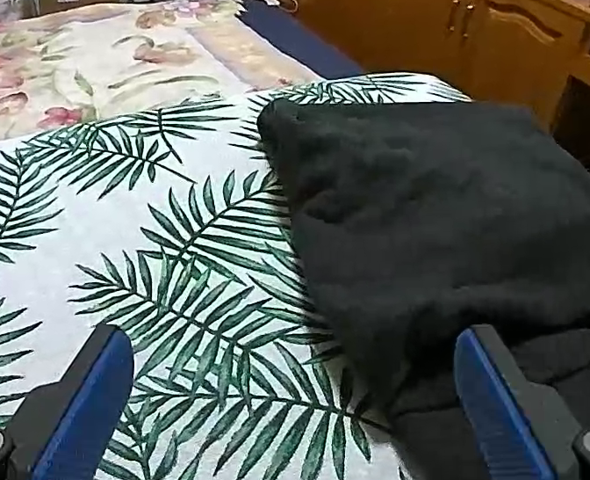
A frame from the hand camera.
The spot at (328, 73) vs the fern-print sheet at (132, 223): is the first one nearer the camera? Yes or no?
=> No.
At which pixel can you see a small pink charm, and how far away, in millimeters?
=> I can't spot any small pink charm.
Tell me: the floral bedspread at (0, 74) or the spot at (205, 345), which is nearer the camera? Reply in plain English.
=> Between the spot at (205, 345) and the floral bedspread at (0, 74), the nearer to the camera turns out to be the spot at (205, 345).
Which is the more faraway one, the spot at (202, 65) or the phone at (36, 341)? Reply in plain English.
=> I don't see the phone anywhere in the frame.
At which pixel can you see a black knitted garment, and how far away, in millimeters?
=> (439, 214), 264 mm
